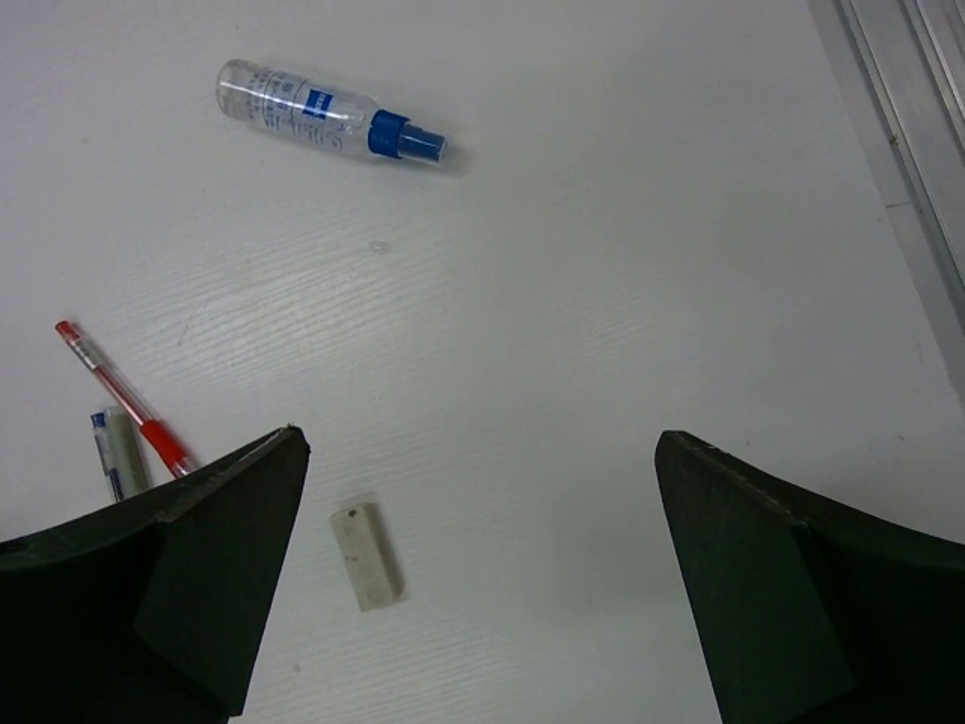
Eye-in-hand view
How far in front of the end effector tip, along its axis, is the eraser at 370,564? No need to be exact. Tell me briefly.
About 4 cm along the axis.
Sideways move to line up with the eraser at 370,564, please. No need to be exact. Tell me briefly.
I'd say 6 cm to the left.
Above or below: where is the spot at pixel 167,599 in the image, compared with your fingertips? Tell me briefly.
The spot at pixel 167,599 appears below the fingertips in the image.
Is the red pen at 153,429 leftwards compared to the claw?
yep
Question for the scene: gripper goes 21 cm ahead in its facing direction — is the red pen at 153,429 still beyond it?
nope
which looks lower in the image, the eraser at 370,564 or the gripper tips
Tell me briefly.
The eraser at 370,564 is lower in the image.
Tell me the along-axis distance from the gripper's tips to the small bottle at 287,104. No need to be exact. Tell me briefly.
Roughly 22 cm ahead of the tips.
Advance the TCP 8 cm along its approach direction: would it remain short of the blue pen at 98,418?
yep
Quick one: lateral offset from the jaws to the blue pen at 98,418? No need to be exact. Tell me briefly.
That's 22 cm to the left.
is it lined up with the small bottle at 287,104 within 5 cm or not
nope
